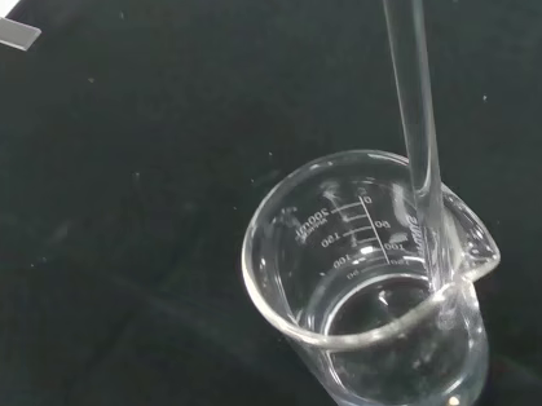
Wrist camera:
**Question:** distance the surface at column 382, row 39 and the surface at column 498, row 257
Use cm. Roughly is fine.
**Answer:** 21 cm

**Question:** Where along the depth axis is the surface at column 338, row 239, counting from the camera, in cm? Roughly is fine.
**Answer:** 29 cm

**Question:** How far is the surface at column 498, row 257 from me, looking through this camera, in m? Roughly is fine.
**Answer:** 0.23 m

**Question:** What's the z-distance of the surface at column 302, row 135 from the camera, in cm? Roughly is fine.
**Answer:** 40 cm

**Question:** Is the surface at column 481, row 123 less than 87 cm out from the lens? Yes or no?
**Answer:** yes

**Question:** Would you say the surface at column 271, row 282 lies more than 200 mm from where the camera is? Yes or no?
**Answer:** yes

